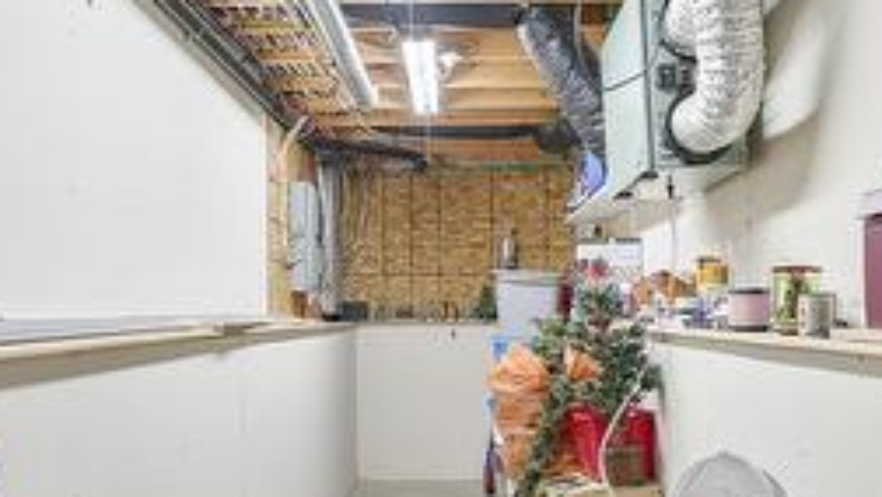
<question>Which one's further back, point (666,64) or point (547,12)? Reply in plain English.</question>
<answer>Looking at point (666,64) and point (547,12), the one further back is point (547,12).</answer>
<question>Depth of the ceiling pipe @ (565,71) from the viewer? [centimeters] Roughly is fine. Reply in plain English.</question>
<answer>The ceiling pipe @ (565,71) lies at roughly 351 centimetres from the camera.</answer>
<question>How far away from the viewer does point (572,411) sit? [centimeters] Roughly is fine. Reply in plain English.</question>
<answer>Looking through the camera, point (572,411) is about 351 centimetres away.</answer>
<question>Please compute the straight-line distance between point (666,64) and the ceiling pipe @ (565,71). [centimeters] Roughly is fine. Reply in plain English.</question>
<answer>The 3D distance between point (666,64) and the ceiling pipe @ (565,71) comes to 86 centimetres.</answer>
